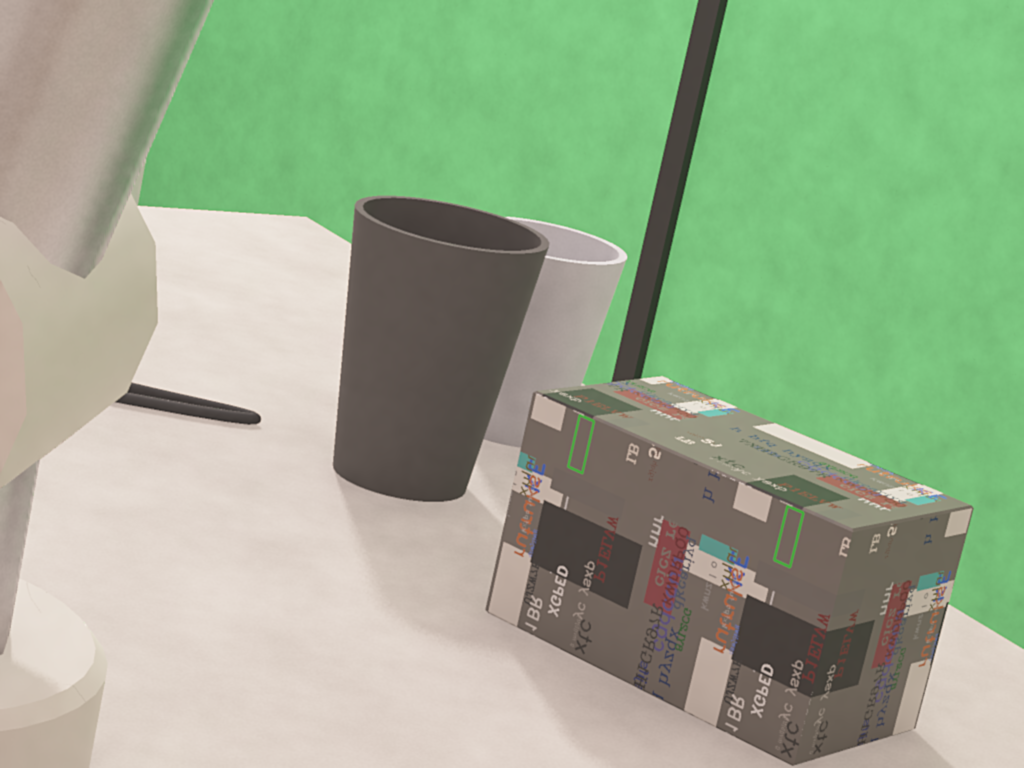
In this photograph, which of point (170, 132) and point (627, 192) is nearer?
point (627, 192)

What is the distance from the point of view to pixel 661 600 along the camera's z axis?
928 millimetres

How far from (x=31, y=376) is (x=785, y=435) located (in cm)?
34.5

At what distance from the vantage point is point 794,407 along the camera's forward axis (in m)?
3.887

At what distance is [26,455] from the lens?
712mm

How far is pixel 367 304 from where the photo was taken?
106.0cm

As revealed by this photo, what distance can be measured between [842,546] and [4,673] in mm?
268

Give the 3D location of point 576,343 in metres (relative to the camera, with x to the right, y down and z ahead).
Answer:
(0.026, -0.016, 1.163)

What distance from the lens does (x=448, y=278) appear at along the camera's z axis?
1044 millimetres

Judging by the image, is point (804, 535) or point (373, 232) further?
point (373, 232)

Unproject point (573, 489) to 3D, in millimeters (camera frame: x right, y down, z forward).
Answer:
(20, 35, 948)

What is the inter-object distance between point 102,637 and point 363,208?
0.821 feet

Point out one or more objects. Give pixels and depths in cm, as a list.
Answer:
- cup (427, 341): 105.3 cm

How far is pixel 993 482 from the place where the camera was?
3696 millimetres

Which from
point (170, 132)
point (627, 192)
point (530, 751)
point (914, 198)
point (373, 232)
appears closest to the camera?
point (530, 751)

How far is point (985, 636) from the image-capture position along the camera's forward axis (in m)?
1.065

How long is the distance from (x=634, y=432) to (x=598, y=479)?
0.069 feet

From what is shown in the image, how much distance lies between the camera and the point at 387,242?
1.048 meters
